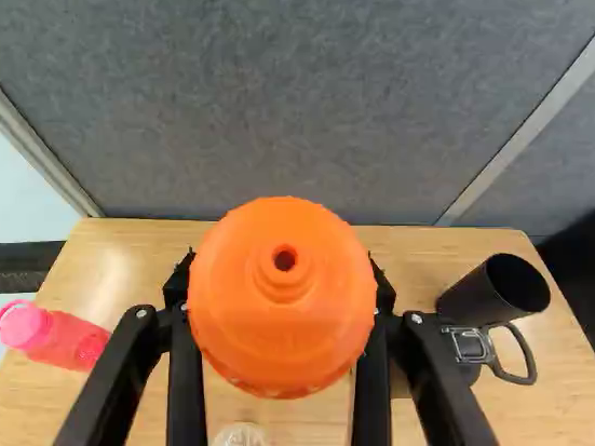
Someone faces the lens and wants the pink bottle at x=56, y=338. Starting from the black cup, which way should they reach, their right or left?
Answer:
Right
Printed on a clear overhead transparency and flipped over, which side of the pink bottle at x=56, y=338 would the black cup show up on, left or right?
Answer:
Left
